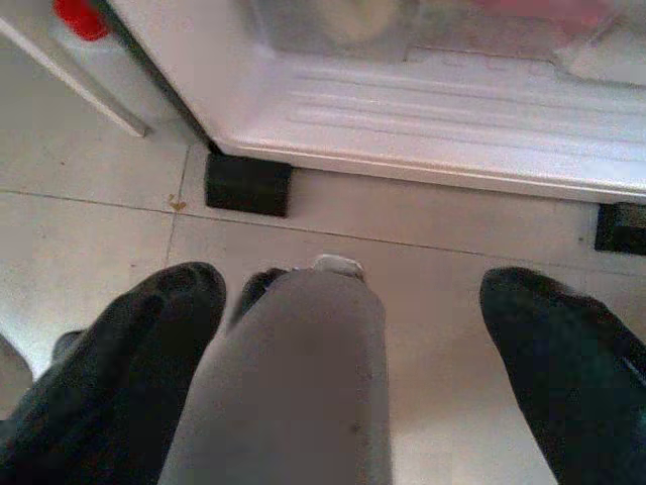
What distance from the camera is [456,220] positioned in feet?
1.78

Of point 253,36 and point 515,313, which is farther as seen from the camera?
point 253,36

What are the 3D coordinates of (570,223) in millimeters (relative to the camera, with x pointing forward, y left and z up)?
(534, -326, 19)

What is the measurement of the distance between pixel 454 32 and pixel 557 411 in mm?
445

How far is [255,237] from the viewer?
555 mm

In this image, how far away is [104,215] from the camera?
574 mm

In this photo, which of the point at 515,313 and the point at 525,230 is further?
the point at 525,230

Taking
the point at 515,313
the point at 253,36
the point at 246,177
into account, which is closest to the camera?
the point at 515,313

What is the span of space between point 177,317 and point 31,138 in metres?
0.66

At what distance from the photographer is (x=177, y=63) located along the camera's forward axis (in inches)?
13.54

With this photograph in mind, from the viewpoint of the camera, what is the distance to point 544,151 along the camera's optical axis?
461mm

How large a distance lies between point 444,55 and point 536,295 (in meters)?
0.46

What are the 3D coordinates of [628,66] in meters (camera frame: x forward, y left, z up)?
(0.432, -0.324, 0.182)

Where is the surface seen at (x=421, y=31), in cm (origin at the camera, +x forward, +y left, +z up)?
(43.6, -10.5, 22.0)

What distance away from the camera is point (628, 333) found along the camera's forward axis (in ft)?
0.22

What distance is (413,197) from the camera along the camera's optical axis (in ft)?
1.79

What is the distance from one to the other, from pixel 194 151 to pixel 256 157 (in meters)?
0.11

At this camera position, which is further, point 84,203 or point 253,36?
point 84,203

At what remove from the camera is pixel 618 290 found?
0.53 meters

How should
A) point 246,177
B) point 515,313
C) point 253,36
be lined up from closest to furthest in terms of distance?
1. point 515,313
2. point 253,36
3. point 246,177

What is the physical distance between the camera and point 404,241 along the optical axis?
54.4 cm

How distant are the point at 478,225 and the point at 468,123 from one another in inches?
5.58

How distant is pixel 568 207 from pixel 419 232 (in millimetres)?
198
